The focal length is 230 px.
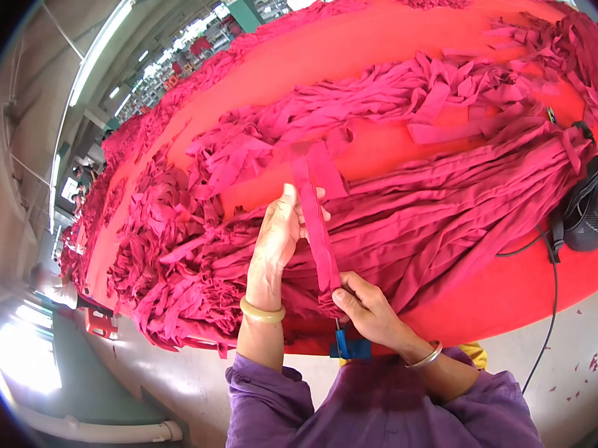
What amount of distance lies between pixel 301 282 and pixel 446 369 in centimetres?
27.3

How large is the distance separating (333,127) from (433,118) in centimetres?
24.6

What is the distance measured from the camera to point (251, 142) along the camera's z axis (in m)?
0.59

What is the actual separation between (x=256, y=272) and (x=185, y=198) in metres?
0.53

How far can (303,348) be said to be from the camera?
367mm

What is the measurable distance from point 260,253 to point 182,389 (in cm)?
195.5

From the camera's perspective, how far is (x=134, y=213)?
934 millimetres

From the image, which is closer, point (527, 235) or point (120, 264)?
point (527, 235)

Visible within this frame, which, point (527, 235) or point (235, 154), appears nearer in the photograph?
point (527, 235)

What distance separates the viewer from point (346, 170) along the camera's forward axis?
1.577 feet

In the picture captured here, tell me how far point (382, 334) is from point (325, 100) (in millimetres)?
518

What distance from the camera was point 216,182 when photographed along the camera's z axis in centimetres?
61.7

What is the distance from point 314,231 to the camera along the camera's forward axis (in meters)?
0.28

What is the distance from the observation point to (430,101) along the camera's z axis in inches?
16.13

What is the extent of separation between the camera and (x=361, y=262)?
0.35 meters

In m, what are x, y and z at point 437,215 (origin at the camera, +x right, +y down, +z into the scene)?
(0.213, -0.013, 0.310)

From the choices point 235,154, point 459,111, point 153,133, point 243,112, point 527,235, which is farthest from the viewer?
point 153,133

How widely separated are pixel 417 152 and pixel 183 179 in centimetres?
78.2

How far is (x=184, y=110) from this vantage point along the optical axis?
1.40m

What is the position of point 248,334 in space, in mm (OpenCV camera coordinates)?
(-74, 156, 295)

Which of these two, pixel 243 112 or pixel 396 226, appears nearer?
pixel 396 226

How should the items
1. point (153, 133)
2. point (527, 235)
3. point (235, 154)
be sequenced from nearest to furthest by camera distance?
point (527, 235) → point (235, 154) → point (153, 133)

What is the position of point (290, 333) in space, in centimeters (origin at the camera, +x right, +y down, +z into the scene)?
(-1.7, 19.5, 37.8)
